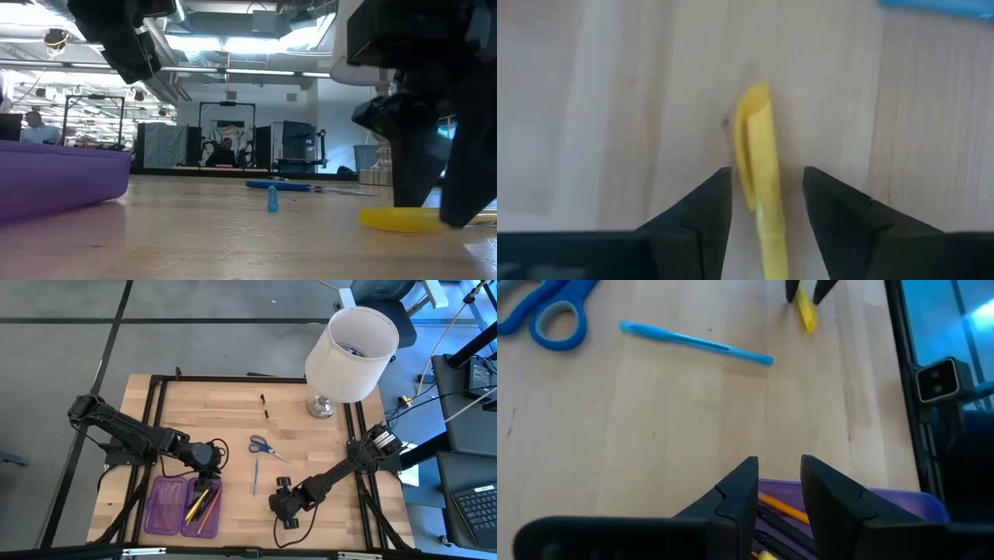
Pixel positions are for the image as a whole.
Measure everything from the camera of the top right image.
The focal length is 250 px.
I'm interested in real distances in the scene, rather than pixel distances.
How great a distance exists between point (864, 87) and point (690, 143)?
8.2 centimetres

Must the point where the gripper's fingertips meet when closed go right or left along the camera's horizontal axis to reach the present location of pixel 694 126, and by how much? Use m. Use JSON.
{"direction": "left", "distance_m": 0.033}

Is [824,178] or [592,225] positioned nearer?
[824,178]

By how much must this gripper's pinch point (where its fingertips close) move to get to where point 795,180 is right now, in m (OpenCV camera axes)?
(0.012, -0.001, 0.002)

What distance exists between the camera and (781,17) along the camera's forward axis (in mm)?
114

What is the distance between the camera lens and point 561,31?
0.391 ft

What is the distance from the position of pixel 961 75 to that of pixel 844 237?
95 mm

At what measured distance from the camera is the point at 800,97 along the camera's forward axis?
112mm

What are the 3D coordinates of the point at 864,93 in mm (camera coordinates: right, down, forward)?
(53, -20, 111)

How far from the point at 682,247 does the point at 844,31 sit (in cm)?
11.0

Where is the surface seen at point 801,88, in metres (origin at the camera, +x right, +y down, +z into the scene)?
(0.026, -0.023, 0.113)

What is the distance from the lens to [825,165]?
111mm

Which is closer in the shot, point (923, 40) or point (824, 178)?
point (824, 178)

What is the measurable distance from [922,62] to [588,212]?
0.165 metres

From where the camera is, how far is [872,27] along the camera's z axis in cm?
11.2

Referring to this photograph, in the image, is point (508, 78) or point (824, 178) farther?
point (508, 78)

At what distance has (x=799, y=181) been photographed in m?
0.111

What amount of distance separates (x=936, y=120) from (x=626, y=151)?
139 millimetres

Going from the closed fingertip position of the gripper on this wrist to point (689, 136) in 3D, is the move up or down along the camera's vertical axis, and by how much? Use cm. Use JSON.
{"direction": "up", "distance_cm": 2.0}

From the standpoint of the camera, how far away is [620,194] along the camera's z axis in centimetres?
11.5

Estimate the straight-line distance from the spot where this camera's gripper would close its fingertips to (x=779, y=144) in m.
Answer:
0.017

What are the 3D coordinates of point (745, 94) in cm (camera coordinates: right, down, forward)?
(0.1, -2.0, 11.2)

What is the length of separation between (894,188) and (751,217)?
64 millimetres

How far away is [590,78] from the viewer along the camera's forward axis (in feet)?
0.386

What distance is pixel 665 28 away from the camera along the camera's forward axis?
117mm
